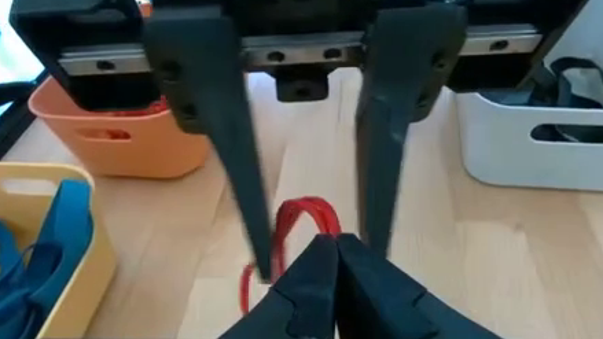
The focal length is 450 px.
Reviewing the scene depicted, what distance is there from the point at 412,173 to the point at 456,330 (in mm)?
322

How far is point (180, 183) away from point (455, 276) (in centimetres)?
23.8

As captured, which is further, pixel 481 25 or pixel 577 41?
pixel 577 41

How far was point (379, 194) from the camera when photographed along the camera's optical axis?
130 mm

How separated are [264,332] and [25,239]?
35.2cm

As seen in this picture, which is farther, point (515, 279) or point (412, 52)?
point (515, 279)

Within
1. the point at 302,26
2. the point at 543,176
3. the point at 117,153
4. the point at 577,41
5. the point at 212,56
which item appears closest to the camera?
the point at 212,56

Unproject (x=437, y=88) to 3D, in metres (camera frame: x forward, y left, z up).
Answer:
(0.159, -0.048, 0.029)

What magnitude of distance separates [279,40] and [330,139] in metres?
0.261

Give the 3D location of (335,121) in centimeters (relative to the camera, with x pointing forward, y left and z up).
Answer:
(43.5, -3.3, 4.7)

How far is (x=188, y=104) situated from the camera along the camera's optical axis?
0.156m

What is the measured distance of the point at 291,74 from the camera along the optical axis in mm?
173

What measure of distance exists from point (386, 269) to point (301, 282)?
1.7 cm

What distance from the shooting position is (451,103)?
43.6cm

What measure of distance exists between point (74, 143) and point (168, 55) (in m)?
0.279

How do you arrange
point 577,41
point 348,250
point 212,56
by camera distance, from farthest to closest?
point 577,41
point 212,56
point 348,250

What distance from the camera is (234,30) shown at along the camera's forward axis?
0.433ft

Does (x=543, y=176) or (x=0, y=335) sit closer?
(x=0, y=335)

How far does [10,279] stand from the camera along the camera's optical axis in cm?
30.0

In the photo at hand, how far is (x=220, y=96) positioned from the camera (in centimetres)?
13.7

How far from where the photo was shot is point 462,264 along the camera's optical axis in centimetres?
30.7

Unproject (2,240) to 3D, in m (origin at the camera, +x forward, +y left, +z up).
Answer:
(0.329, 0.225, -0.054)

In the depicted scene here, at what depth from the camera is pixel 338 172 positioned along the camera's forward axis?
384 mm
